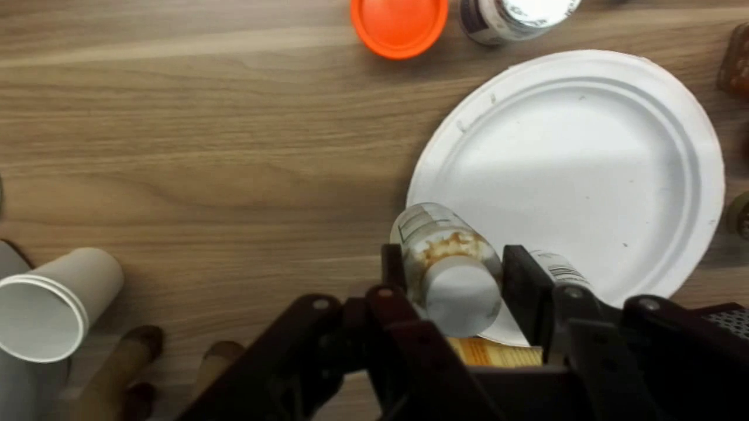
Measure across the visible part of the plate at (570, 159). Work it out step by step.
Physical size ≈ 20.0 cm
Edge pixels: (458, 105), (718, 222)
Apparent size = √((718 - 458)² + (222 - 105)²) = 285 px
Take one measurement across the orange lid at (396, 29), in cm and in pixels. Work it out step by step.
Physical size ≈ 4.4 cm
Edge pixels: (356, 29), (442, 29)
Apparent size = 442 - 356 = 86 px
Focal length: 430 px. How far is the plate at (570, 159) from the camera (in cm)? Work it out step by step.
Depth = focal length × physical size / apparent size = 430 × 20.0 / 285 = 30.2 cm
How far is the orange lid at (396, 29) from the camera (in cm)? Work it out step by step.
Depth = focal length × physical size / apparent size = 430 × 4.4 / 86 = 22.0 cm
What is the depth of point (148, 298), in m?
0.337
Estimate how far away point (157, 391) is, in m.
0.365
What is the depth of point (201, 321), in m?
0.345
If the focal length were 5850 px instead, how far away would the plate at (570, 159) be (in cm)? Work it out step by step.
Depth = focal length × physical size / apparent size = 5850 × 20.0 / 285 = 410.5 cm
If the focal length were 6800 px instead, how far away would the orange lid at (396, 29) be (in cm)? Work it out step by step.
Depth = focal length × physical size / apparent size = 6800 × 4.4 / 86 = 347.9 cm
